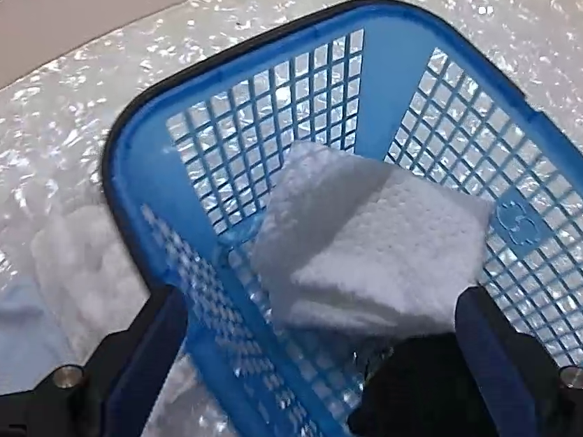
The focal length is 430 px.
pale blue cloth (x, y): (15, 335)
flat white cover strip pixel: can't see any flat white cover strip
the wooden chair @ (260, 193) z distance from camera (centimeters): not found
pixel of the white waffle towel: (375, 245)
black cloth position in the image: (444, 419)
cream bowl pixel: not in frame
